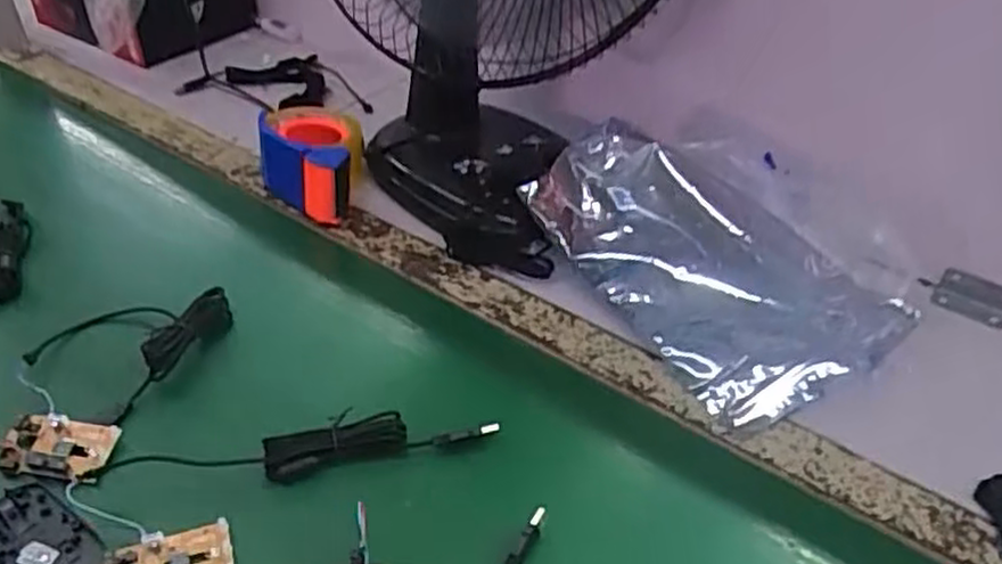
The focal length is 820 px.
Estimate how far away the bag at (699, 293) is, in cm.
68.0
